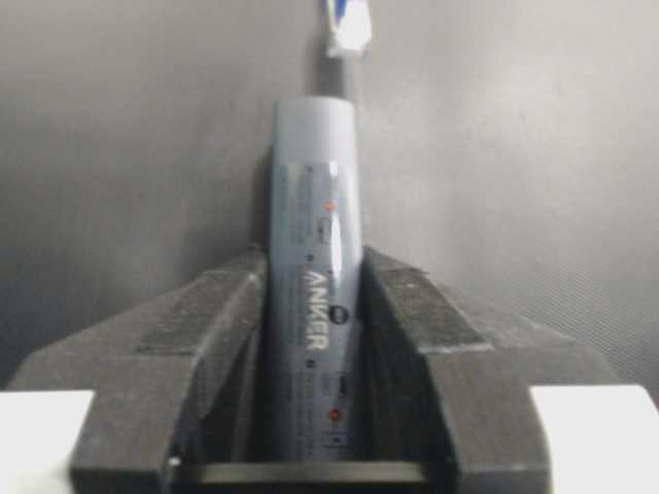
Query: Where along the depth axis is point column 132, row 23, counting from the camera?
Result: 0.176 meters
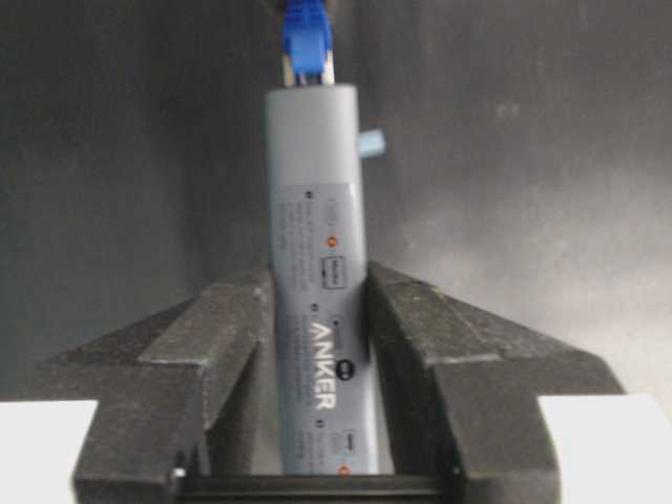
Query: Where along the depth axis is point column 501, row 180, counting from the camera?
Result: 0.238 meters
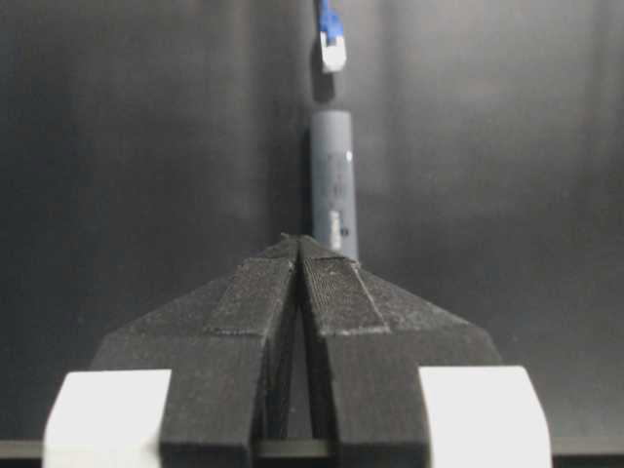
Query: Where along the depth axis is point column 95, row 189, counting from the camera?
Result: 0.333 meters
